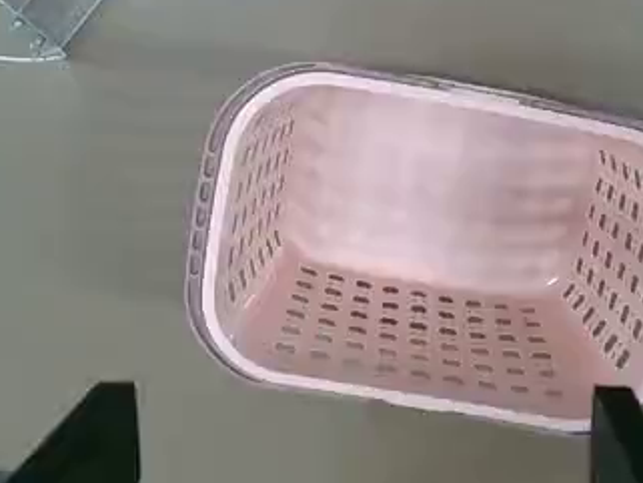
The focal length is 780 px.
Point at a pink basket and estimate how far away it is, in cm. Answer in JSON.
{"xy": [449, 243], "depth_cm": 62.7}
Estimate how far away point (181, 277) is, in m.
0.635
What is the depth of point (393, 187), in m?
0.618
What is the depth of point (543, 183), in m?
0.618
